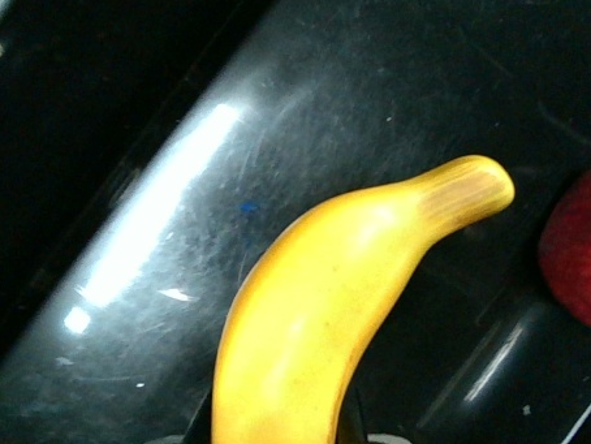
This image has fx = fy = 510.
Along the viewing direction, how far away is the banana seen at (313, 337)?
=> 12.0 cm
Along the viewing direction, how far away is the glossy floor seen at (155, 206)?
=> 19.2 cm
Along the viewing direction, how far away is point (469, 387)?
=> 20.7 cm
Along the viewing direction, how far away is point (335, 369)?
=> 12.0 cm
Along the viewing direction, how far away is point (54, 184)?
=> 15.6 cm
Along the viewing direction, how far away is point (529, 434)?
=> 21.0 cm
